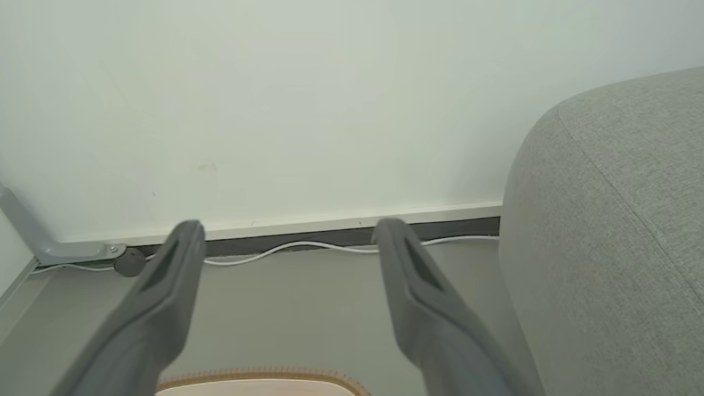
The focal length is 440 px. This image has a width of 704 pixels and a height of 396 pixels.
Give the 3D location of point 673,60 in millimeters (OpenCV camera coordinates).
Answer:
(384, -167, 590)

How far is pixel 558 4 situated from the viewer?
0.555 meters

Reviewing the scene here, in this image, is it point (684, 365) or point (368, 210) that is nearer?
point (684, 365)

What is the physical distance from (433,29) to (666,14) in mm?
260

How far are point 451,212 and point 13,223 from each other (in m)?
0.751

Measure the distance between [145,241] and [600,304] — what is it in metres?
0.697

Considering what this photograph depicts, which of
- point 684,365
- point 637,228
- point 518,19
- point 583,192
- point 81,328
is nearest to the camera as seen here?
point 684,365

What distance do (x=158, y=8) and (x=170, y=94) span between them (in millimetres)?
120

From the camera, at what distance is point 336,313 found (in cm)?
64.6

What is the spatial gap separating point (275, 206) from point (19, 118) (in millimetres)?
442

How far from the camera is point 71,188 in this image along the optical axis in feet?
2.323

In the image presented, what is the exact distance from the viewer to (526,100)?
0.625 m

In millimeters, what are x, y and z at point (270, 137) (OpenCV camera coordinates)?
(-122, -91, 656)

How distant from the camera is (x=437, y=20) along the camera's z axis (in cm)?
56.5

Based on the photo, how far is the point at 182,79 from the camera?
60.2 cm

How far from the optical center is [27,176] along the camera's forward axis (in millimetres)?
690

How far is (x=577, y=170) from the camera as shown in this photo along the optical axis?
1.271ft

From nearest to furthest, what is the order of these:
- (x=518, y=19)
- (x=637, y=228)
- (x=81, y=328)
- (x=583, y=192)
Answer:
1. (x=637, y=228)
2. (x=583, y=192)
3. (x=518, y=19)
4. (x=81, y=328)

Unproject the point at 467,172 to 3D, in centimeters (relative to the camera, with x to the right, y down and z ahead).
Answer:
(16.8, -3.8, 68.9)

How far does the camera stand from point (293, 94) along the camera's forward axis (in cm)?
61.8

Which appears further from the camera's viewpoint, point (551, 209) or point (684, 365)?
point (551, 209)

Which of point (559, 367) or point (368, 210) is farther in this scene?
point (368, 210)

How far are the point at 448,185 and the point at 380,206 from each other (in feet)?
0.350
